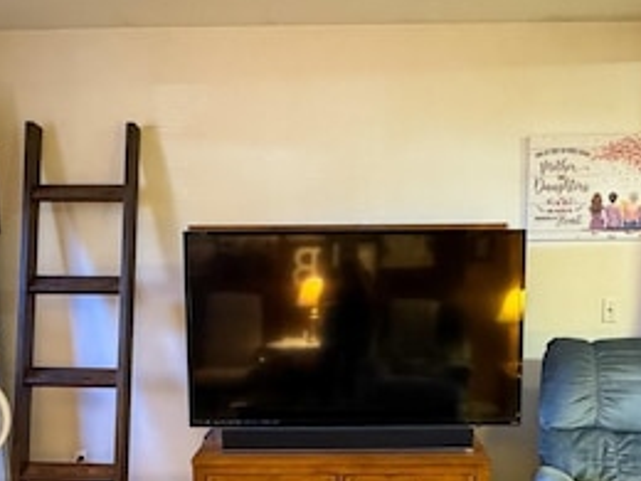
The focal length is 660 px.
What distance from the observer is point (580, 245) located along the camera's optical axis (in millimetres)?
2881

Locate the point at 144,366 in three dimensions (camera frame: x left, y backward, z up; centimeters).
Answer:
(80, -298, -60)

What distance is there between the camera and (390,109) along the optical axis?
2932 mm

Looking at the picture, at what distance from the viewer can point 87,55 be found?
3.00 metres

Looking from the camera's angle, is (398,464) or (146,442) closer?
(398,464)

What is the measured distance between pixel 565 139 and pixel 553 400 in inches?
45.1

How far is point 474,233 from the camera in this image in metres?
2.48

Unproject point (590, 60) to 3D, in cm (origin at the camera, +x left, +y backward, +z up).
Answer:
(-116, -289, 74)

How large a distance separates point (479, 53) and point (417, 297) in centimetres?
112

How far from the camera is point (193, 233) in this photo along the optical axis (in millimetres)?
2547

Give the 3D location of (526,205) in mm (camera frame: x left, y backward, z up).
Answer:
(-912, -2900, 128)

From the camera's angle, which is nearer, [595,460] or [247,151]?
[595,460]

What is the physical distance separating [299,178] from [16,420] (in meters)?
1.58

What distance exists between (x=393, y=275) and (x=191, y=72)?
1.27 m

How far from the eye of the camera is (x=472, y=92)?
9.56 feet

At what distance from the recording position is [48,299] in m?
3.02

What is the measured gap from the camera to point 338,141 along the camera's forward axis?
2946mm

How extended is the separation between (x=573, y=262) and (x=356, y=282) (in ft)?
3.46

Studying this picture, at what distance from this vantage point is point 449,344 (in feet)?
8.15

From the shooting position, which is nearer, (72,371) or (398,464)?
(398,464)

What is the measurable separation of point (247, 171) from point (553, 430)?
1679 millimetres
